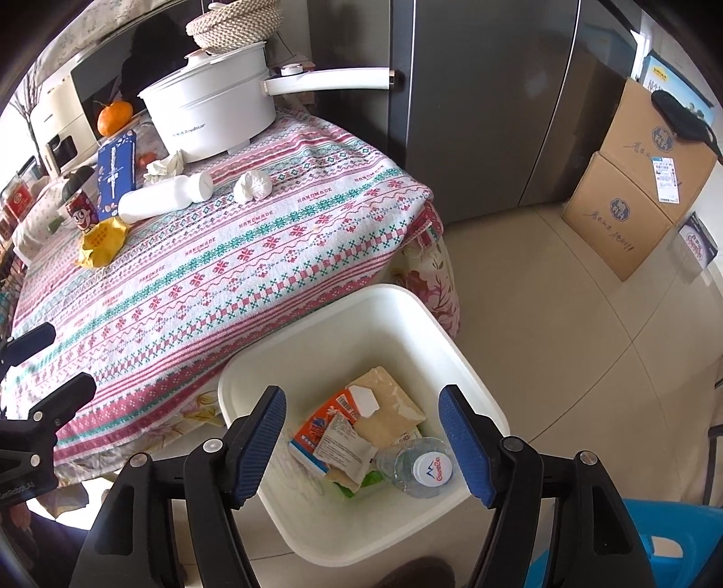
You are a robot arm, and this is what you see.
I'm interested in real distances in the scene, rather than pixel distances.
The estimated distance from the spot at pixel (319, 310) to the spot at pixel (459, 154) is 42.4 cm.
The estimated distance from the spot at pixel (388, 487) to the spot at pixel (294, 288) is 34.2 cm.
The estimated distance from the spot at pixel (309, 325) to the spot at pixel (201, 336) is 10.4 cm.
